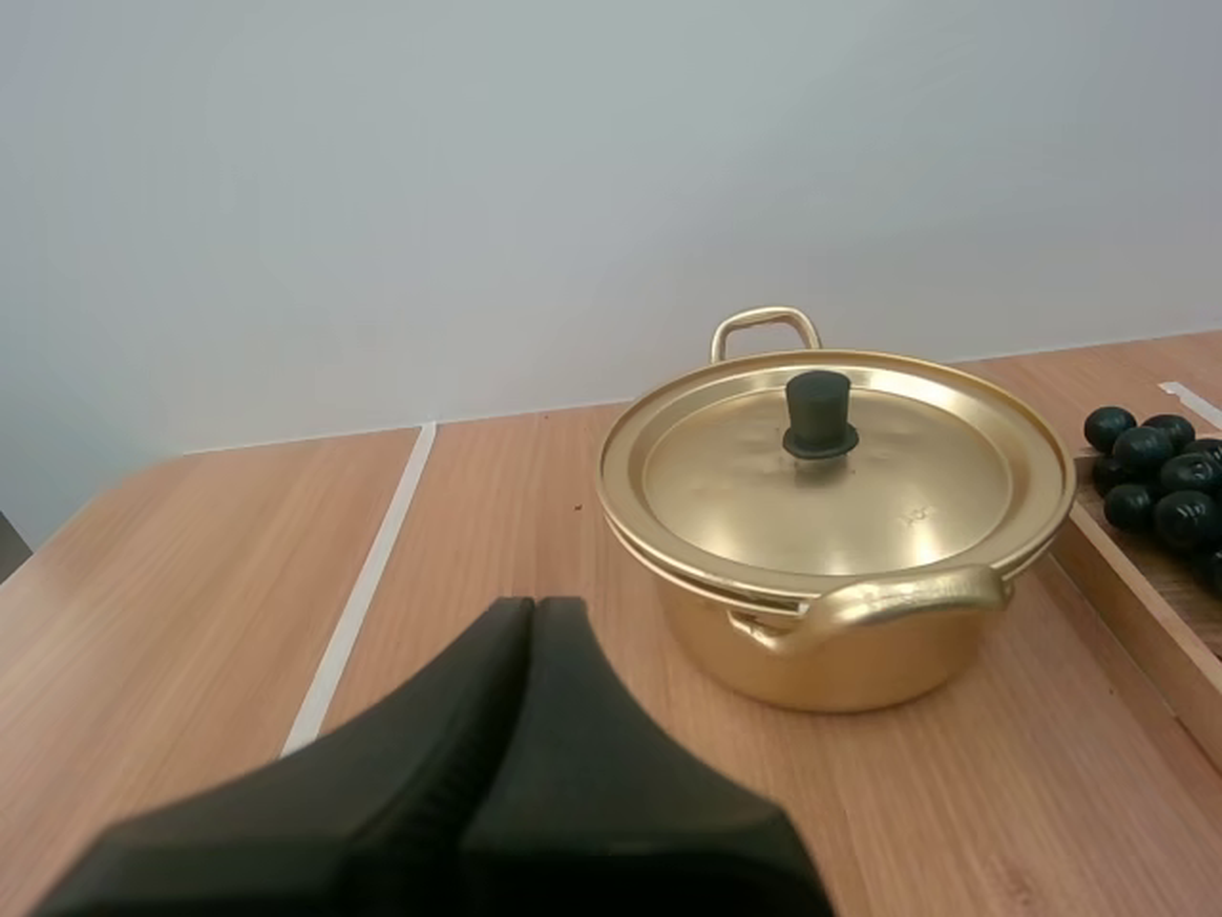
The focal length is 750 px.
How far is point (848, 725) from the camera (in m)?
0.263
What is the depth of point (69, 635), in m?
0.362
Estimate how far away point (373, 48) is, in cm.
38.6
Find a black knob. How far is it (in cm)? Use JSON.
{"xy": [820, 413], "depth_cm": 26.5}
